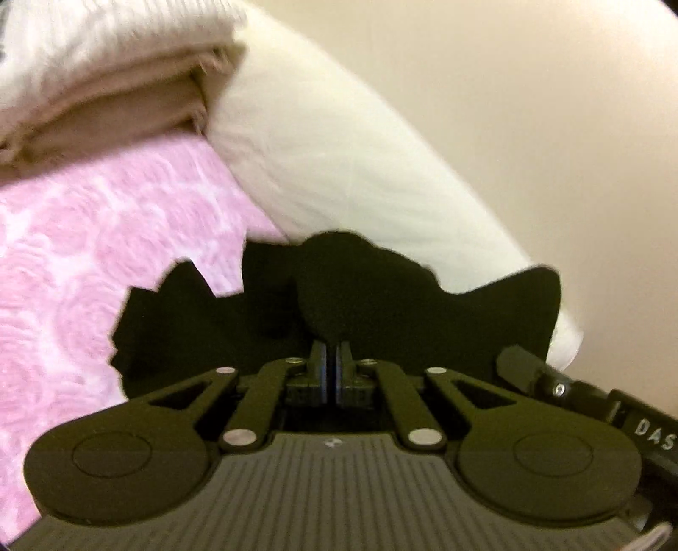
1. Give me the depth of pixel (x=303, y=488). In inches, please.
~1.9in
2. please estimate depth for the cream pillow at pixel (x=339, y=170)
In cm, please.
~49.2cm
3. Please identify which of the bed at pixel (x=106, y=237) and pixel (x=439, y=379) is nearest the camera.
pixel (x=439, y=379)
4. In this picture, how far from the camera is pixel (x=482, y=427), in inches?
~2.4in
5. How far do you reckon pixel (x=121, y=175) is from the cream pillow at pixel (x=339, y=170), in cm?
~37.2cm
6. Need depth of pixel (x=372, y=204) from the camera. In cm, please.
~48.1cm
